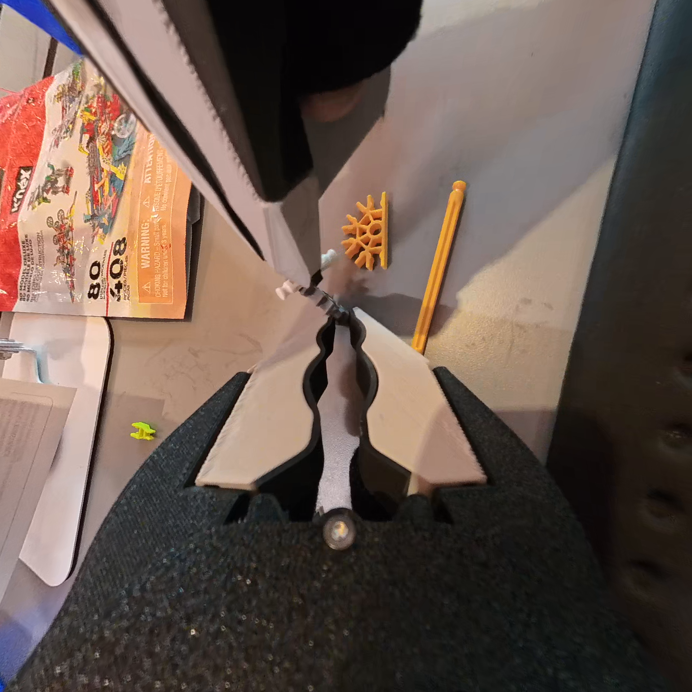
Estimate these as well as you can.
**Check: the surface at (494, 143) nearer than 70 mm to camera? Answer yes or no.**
no

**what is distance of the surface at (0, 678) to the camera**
261 mm

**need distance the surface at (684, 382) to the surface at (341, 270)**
136 mm

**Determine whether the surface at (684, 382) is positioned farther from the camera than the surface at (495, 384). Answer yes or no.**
no

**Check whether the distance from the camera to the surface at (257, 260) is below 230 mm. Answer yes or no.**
yes

